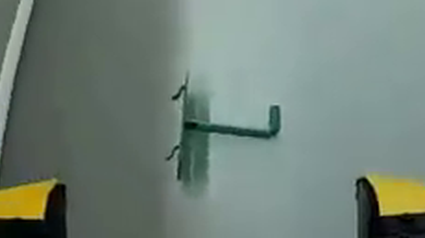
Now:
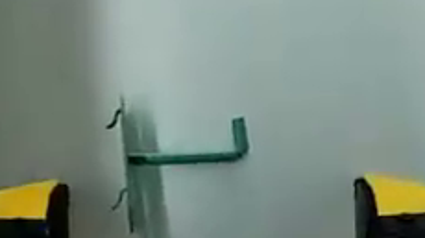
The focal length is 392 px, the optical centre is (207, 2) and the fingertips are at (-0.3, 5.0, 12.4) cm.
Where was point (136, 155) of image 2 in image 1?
[192, 121]
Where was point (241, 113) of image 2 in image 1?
[277, 102]
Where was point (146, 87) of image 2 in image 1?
[207, 71]
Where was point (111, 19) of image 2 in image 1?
[186, 20]
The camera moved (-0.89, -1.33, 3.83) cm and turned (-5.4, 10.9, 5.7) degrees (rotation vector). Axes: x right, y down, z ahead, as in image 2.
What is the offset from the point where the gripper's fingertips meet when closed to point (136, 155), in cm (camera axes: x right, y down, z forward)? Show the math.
In image 1: (192, 121)
Lens distortion: large, but it mostly cancels out here
With the camera's turn undone = (192, 121) rotated by (5.4, -10.9, -5.7) degrees = (127, 88)
Parallax in y = 88 - 155 = -67 px
Pixels from centre = 88 - 2 = 86 px
Depth = (focal length * move down - pixels from centre * move ahead) / parallax = (392 * (-1.33) - 86 * 3.83) / (-67) = (-521.36 - 329.38) / (-67) = -850.74 / (-67) = 12.7 cm
Right of the camera ≈ -2.5 cm
Down from the camera ≈ 5.3 cm
Offset = (right, down, depth) - fingertips = (-2.5, 5.3, 12.7) - (-0.3, 5.0, 12.4) = (-2.2, 0.3, 0.3) cm
Between the fingers? maybe
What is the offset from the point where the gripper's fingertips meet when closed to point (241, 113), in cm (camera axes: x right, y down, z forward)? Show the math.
In image 1: (277, 102)
Lens distortion: small
With the camera's turn undone = (277, 102) rotated by (5.4, -10.9, -5.7) degrees = (209, 59)
Parallax in y = 59 - 113 = -54 px
Pixels from centre = 59 - 2 = 57 px
Depth = (focal length * move down - pixels from centre * move ahead) / parallax = (392 * (-1.33) - 57 * 3.83) / (-54) = (-521.36 - 218.31) / (-54) = -739.67 / (-54) = 13.7 cm
Right of the camera = (x - centre x) * depth / focal length = (241 - 207) * 13.7 / 392 = 1.2 cm
Down from the camera = (y - centre y) * depth / focal length = (113 - 2) * 13.7 / 392 = 3.9 cm
Offset = (right, down, depth) - fingertips = (1.2, 3.9, 13.7) - (-0.3, 5.0, 12.4) = (1.5, -1.1, 1.3) cm
Between the fingers? maybe
